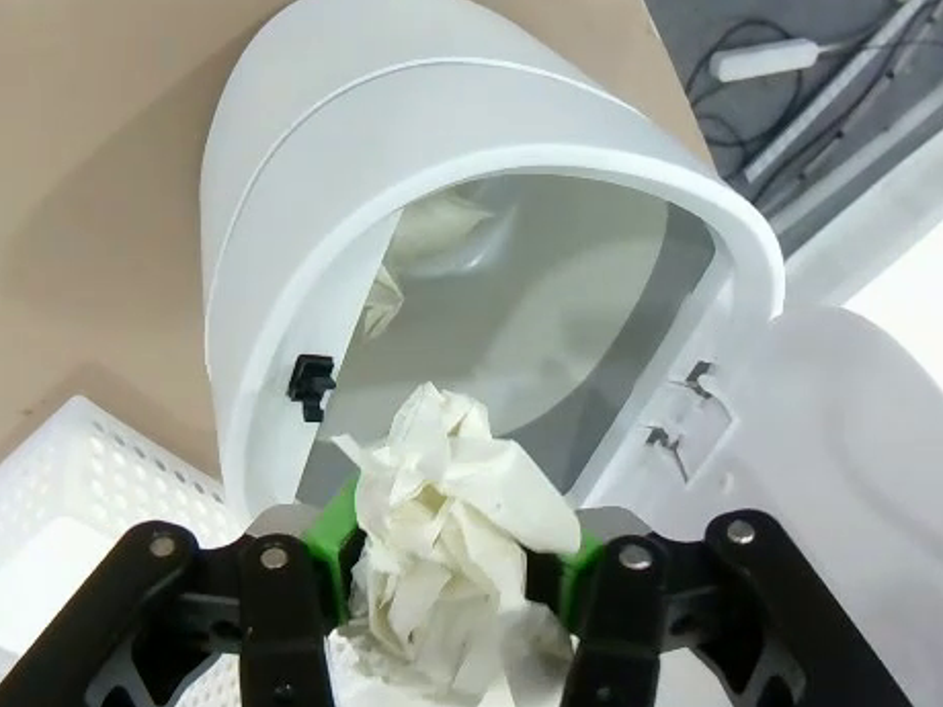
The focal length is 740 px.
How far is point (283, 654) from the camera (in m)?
0.080
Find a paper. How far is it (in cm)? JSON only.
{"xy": [452, 501], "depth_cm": 11.4}
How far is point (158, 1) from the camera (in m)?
0.215
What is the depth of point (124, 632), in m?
0.084
